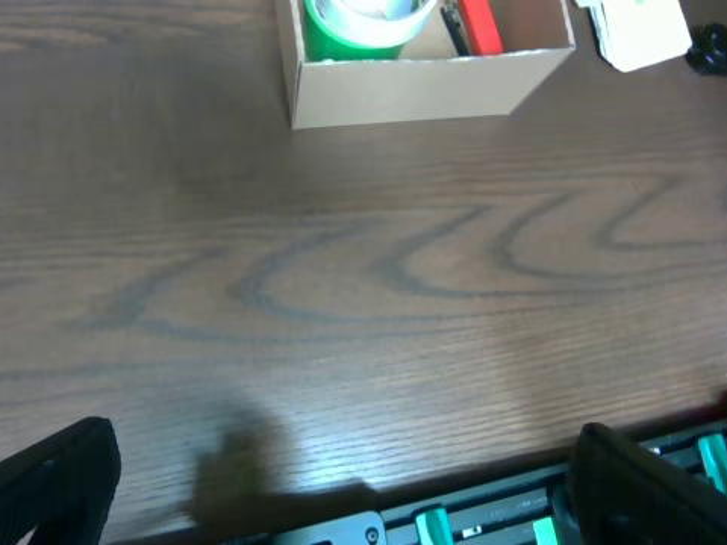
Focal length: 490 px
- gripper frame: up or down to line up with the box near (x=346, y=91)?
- up
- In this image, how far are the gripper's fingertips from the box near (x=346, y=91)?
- 29.5 cm
